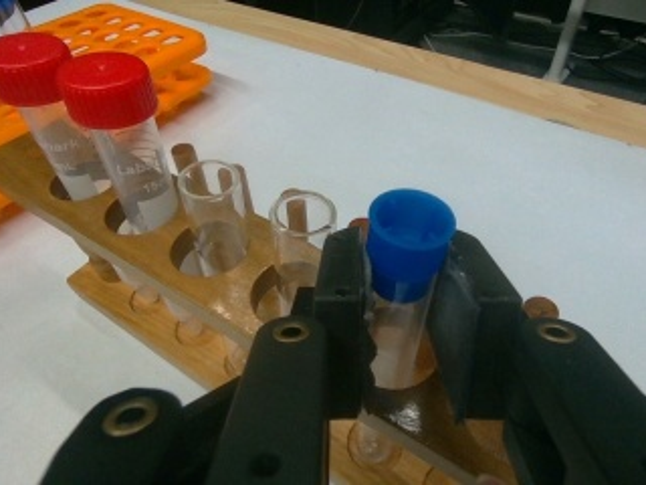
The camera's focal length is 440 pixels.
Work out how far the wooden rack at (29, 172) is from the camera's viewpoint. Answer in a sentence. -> It's roughly 6.3 inches from the lens.
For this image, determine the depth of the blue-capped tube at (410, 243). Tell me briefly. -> Close to 2.8 inches.
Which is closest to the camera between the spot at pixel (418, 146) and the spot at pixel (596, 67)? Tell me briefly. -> Looks like the spot at pixel (418, 146).
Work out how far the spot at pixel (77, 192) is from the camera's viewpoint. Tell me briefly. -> 5.8 inches or so.
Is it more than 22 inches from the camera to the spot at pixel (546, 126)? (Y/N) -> N
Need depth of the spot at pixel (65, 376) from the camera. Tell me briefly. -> About 7.9 inches.
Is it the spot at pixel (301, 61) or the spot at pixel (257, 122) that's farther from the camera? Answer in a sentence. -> The spot at pixel (301, 61) sits farther back.
